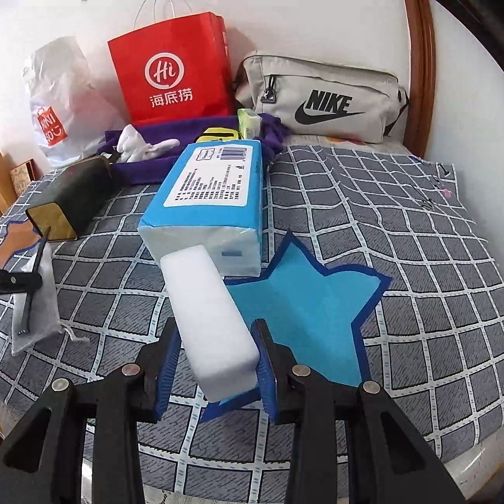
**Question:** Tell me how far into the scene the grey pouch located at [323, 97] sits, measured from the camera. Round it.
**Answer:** The depth is 0.33 metres.

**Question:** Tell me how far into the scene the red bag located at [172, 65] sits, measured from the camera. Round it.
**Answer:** The depth is 0.35 metres.

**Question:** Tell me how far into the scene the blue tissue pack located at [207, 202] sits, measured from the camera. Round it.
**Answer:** The depth is 0.17 metres.

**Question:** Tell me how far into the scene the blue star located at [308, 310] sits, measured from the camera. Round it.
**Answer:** The depth is 0.16 metres.

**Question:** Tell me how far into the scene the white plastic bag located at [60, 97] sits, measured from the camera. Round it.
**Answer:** The depth is 0.33 metres.

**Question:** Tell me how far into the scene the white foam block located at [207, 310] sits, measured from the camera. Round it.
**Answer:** The depth is 0.11 metres.

